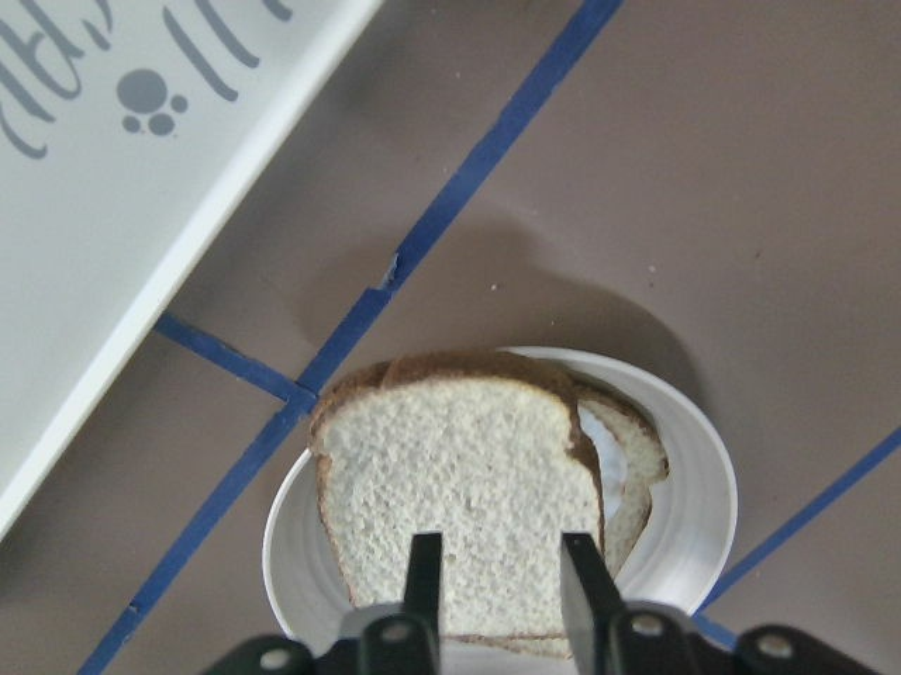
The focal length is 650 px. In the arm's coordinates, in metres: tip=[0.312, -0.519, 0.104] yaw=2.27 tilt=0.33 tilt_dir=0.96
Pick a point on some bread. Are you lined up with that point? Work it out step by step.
Bread: pixel (461, 443)
Where the gripper would land: (472, 436)
Error right in the picture ≈ -0.004 m
Error up in the picture ≈ -0.003 m
Picture right, in the arm's axes = (cos(yaw), sin(yaw)) = (cos(2.27), sin(2.27)) = (-0.644, 0.765)
Picture up, in the arm's axes = (-sin(yaw), cos(yaw)) = (-0.765, -0.644)
Move = error right · picture right + error up · picture up = -0.004 · (-0.644, 0.765) + (-0.003) · (-0.765, -0.644) = (0.005, -0.001) m
Goal = tip + move = (0.312, -0.519) + (0.005, -0.001) = (0.317, -0.520) m
Length of the move = √(0.005² + (-0.001)²) = 0.005 m
Lined up (within 0.02 m)? 0.005 < 0.02, so yes
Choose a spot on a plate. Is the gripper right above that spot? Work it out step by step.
Plate: pixel (673, 566)
Where the gripper would land: (472, 436)
Error right in the picture ≈ 0.097 m
Error up in the picture ≈ -0.105 m
Picture right, in the arm's axes = (cos(yaw), sin(yaw)) = (cos(2.27), sin(2.27)) = (-0.644, 0.765)
Picture up, in the arm's axes = (-sin(yaw), cos(yaw)) = (-0.765, -0.644)
Move = error right · picture right + error up · picture up = 0.097 · (-0.644, 0.765) + (-0.105) · (-0.765, -0.644) = (0.018, 0.142) m
Goal = tip + move = (0.312, -0.519) + (0.018, 0.142) = (0.330, -0.377) m
Length of the move = √(0.018² + 0.142²) = 0.143 m
Lined up (within 0.02 m)? 0.143 ≥ 0.02, so no
